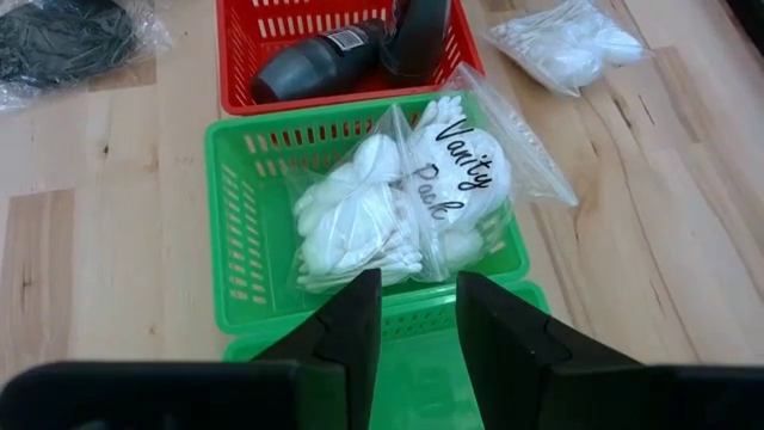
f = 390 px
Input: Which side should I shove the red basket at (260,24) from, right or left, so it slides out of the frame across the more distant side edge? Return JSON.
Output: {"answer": "left"}
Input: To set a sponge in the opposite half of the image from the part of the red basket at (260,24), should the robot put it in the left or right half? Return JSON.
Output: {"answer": "right"}
